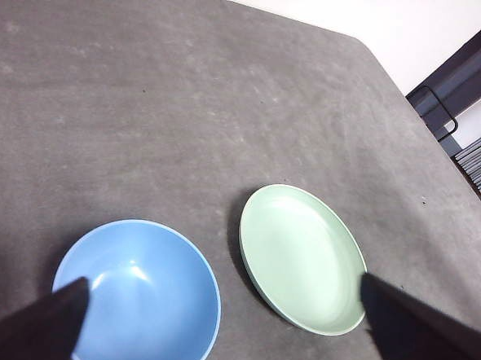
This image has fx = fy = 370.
> What's the distance from the claw tips to the green plate at (304, 262)?
37.3 cm.
> What's the distance from the claw tips to the blue bowl at (150, 330)?
23.8 cm.
